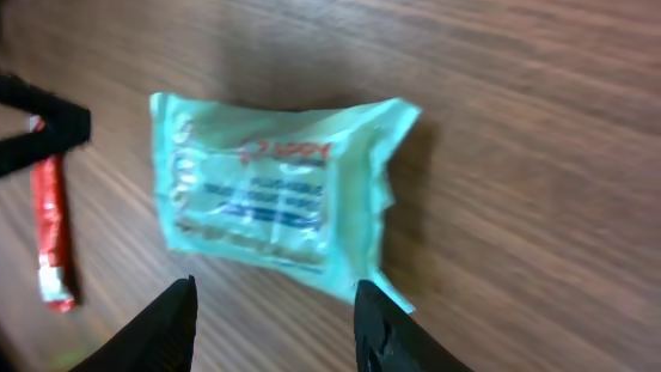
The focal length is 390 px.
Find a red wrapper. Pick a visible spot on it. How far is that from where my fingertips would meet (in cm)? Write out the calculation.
Where the fingertips would meet: pixel (273, 298), depth ≈ 9.5 cm
Red wrapper: pixel (54, 241), depth ≈ 26.9 cm
Ahead = object depth - fingertip depth = 26.9 - 9.5 = 17.4 cm
Right of the fingertips ≈ -15.4 cm
Down from the fingertips ≈ 2.5 cm
Distance = √(ahead² + right² + down²) = √(17.4² + (-15.4)² + 2.5²) = 23.4 cm
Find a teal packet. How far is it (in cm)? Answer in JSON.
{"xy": [274, 197], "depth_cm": 15.2}
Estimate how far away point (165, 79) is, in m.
0.223
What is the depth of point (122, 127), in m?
0.244
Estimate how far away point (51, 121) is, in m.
0.145
